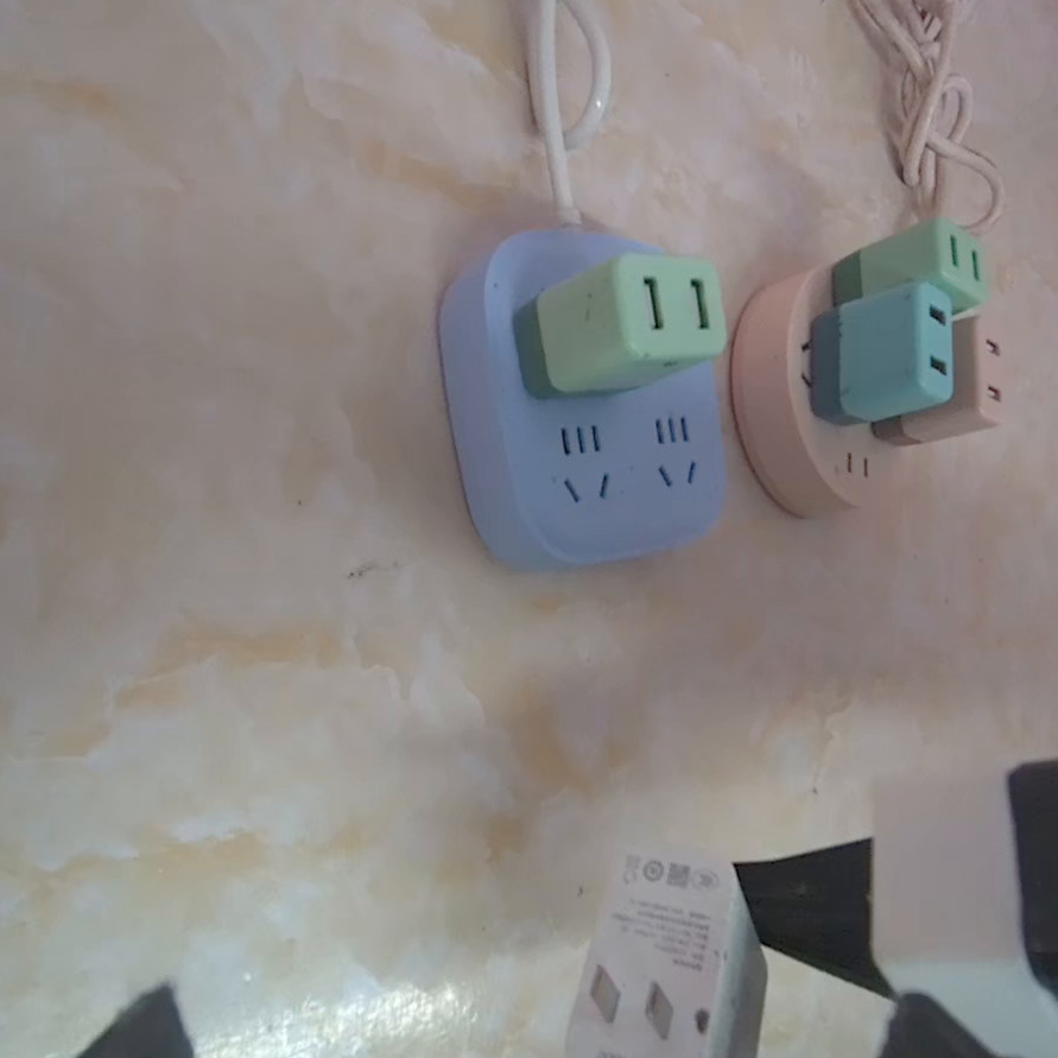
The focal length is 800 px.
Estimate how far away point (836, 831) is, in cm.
36.9
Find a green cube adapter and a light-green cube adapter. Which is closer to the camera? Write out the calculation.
Green cube adapter: at (904, 263), depth ≈ 31.3 cm
Light-green cube adapter: at (621, 343), depth ≈ 20.1 cm
Comparison: 20.1 < 31.3
Closer to the camera: light-green cube adapter
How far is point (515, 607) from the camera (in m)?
0.265
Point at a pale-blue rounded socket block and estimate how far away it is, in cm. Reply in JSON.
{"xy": [577, 504], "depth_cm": 24.4}
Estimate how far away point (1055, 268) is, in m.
0.569
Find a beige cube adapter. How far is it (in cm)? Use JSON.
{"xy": [965, 391], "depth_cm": 31.8}
